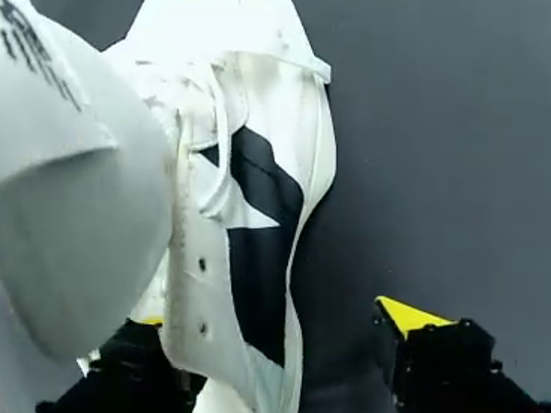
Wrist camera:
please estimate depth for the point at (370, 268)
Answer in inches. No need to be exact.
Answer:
~6 in
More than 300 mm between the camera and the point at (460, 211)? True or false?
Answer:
False
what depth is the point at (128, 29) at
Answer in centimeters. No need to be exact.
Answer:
~19 cm
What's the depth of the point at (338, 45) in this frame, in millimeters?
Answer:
~164 mm
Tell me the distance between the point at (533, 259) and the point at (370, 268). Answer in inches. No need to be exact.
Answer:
~4 in
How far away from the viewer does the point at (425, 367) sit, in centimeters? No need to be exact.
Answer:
~7 cm
